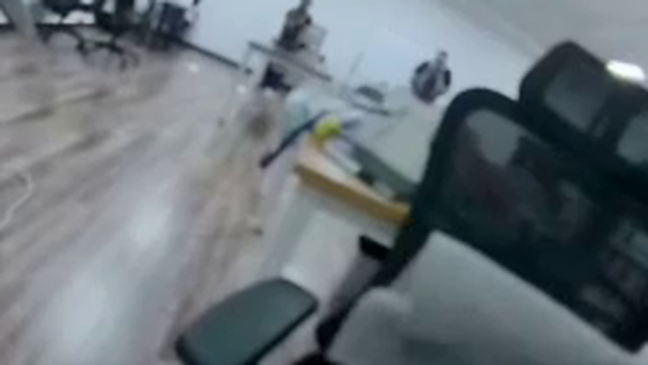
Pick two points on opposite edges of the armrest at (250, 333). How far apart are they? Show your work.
Real span ≈ 8.5 cm
Opposite edges: (218, 301), (270, 353)
Span in pixels = sqrt((270 - 218)^2 + (353 - 301)^2) = 74 px
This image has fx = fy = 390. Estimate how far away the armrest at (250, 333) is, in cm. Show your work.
Distance from the camera = focal length * real span / span in pixels = 390 * 8.5 / 74 = 44.8 cm
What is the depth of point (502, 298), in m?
0.13
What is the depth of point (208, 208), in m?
1.99
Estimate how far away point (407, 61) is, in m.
5.92
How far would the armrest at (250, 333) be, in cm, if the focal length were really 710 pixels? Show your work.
Distance from the camera = focal length * real span / span in pixels = 710 * 8.5 / 74 = 81.6 cm
